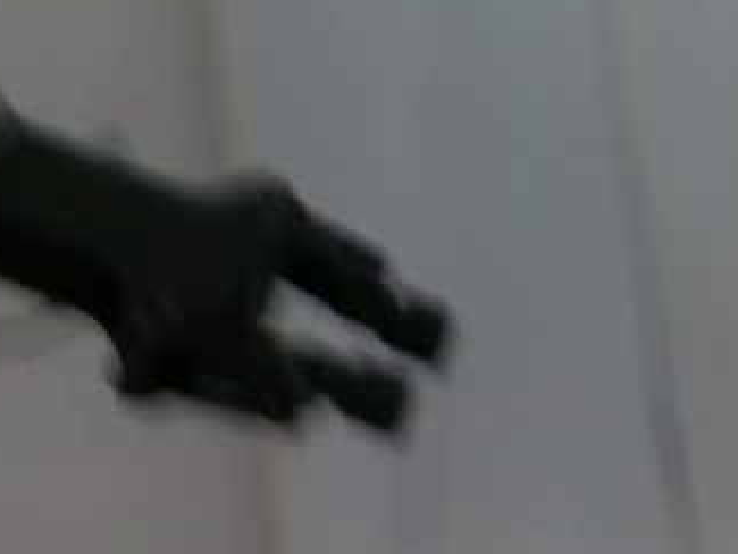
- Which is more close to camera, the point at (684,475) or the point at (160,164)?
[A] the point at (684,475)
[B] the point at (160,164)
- [A] the point at (684,475)
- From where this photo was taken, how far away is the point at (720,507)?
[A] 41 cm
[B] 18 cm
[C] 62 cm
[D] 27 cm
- [C] 62 cm
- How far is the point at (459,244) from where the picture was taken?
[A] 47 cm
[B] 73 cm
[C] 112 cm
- [B] 73 cm
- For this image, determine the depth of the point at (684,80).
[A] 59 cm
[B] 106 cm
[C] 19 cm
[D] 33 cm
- [A] 59 cm
